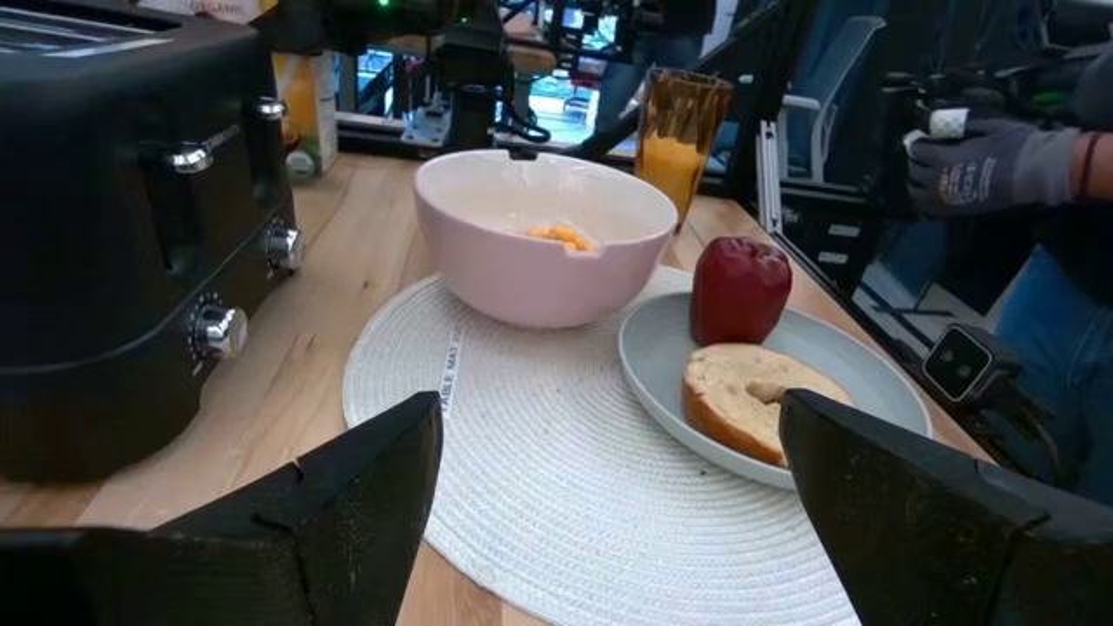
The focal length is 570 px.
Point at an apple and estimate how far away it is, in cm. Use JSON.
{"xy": [743, 270], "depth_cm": 36.9}
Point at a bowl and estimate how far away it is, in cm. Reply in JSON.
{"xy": [539, 286], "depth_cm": 34.1}
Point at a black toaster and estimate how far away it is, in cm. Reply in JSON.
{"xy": [152, 249], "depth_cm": 23.9}
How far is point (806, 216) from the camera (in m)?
0.81
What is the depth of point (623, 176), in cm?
45.1
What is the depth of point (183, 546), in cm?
4.4
